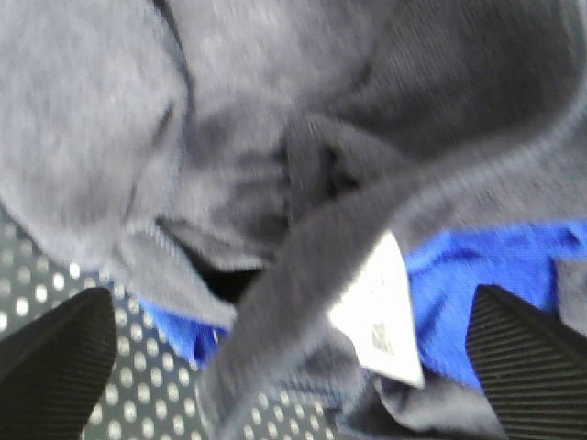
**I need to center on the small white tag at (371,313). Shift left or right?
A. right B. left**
A

